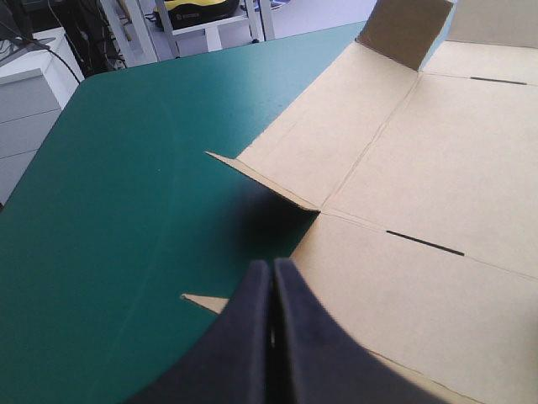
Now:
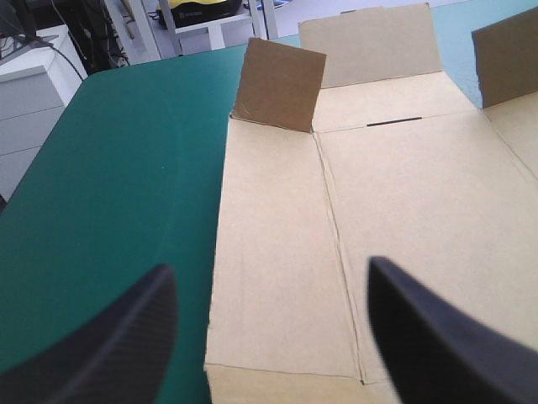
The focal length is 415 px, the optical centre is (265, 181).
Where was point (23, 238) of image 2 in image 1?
[20, 242]
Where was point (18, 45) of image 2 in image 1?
[15, 47]
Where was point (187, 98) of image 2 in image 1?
[184, 100]
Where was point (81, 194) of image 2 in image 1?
[78, 198]
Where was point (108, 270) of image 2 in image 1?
[106, 274]
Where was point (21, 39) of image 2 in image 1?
[18, 42]
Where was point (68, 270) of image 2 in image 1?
[66, 274]
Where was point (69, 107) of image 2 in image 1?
[66, 110]
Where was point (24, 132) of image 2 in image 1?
[21, 135]
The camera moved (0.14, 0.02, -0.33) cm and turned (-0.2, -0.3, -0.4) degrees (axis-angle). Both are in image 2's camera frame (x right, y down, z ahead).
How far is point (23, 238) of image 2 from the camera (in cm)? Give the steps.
Match in image 1: (20, 242)
Lens distortion: small
With the camera's turn undone = (20, 242) rotated by (0.2, 0.3, 0.4) degrees = (23, 239)
Disparity in y = 239 - 238 = 1 px, too small to triangulate
Depth ~ 42.0 cm
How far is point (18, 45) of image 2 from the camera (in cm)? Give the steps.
Match in image 1: (15, 47)
Lens distortion: small
With the camera's turn undone = (15, 47) rotated by (0.2, 0.3, 0.4) degrees = (19, 44)
Disparity in x = 19 - 18 = 1 px, too small to triangulate
Depth ~ 141.5 cm
